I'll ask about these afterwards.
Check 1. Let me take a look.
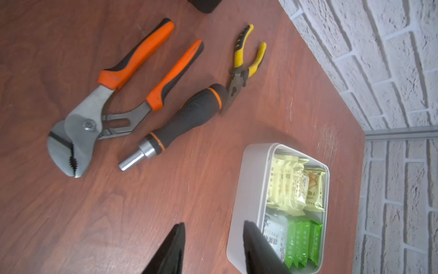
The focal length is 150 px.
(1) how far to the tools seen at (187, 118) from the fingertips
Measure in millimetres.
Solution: 118
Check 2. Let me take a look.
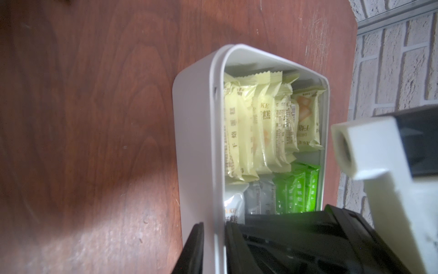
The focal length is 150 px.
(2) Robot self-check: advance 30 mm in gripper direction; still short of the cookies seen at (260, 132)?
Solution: Yep.
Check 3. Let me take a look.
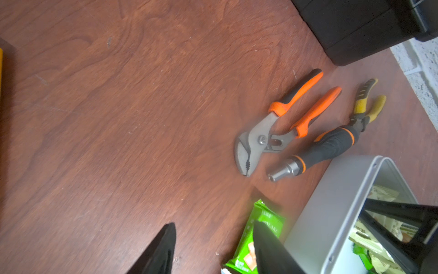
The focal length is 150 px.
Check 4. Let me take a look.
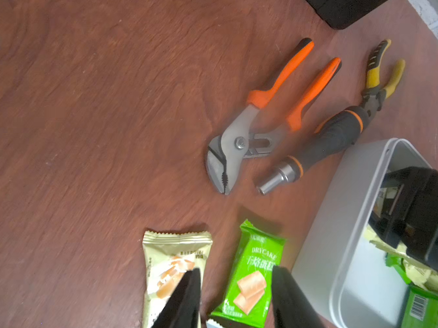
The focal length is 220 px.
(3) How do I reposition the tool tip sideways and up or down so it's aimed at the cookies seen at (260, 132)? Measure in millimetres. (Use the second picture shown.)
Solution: right by 40, then up by 31
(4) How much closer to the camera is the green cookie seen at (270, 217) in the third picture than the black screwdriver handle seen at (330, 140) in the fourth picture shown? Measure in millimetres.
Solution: 48
